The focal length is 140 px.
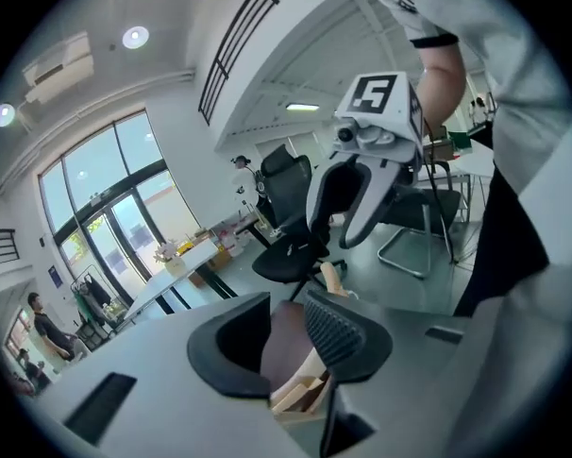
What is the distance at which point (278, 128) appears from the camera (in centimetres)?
407.1

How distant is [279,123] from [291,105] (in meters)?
1.634

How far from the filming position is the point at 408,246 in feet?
3.143

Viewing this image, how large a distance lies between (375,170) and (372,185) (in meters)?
0.018

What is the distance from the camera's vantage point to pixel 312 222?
0.560 feet

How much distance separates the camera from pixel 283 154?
0.943m

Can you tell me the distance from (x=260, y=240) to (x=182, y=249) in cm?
250.4

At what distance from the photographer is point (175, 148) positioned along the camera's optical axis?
8.116 ft

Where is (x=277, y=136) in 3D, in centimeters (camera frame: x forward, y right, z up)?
(408.8, -25.8, 298.3)

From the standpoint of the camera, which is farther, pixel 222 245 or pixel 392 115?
pixel 222 245

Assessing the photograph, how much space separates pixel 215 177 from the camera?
10.120ft

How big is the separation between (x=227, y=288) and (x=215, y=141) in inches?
127.45

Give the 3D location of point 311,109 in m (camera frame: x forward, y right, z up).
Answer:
(2.898, 0.653, 3.009)

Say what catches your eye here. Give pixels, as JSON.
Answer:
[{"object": "backrest", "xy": [304, 388]}]

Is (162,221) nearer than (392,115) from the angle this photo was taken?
No

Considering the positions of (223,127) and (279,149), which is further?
(223,127)

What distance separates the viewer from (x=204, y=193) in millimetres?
2953

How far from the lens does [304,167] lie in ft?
2.986
